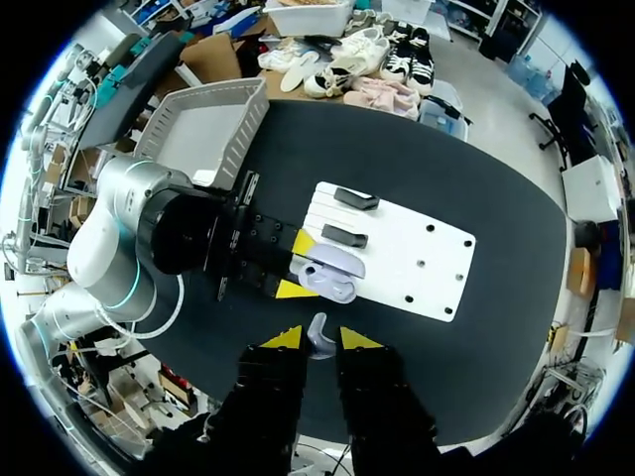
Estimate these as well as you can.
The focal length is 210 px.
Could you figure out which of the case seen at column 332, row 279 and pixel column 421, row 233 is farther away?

I'd go with pixel column 421, row 233.

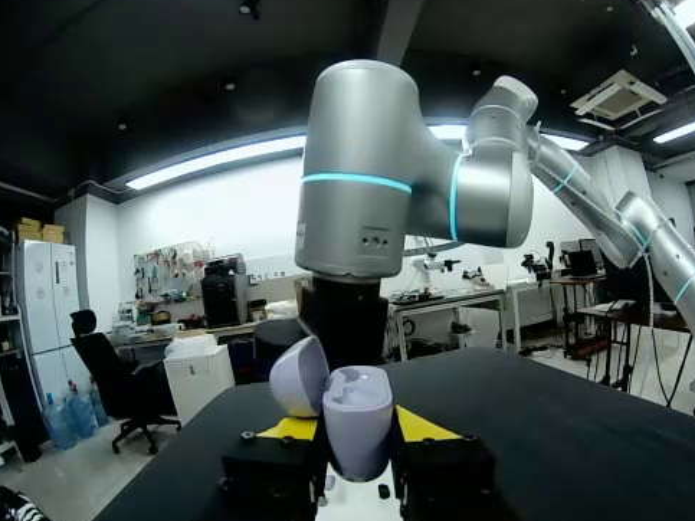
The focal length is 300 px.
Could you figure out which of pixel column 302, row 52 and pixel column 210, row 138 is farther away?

I'd go with pixel column 210, row 138.

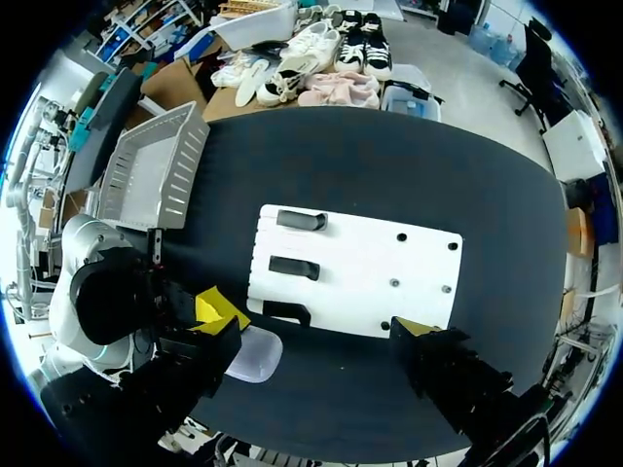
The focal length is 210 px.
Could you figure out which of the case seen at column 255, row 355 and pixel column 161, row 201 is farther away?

I'd go with pixel column 161, row 201.

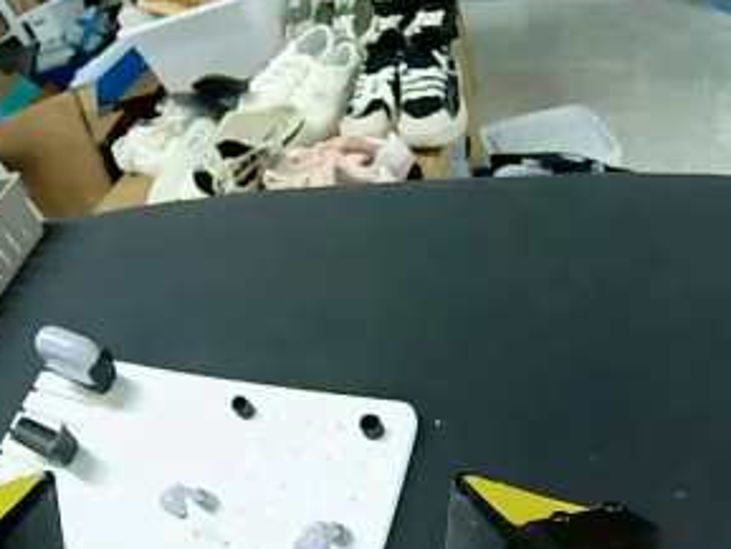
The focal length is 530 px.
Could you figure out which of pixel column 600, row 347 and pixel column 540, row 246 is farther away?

I'd go with pixel column 540, row 246.

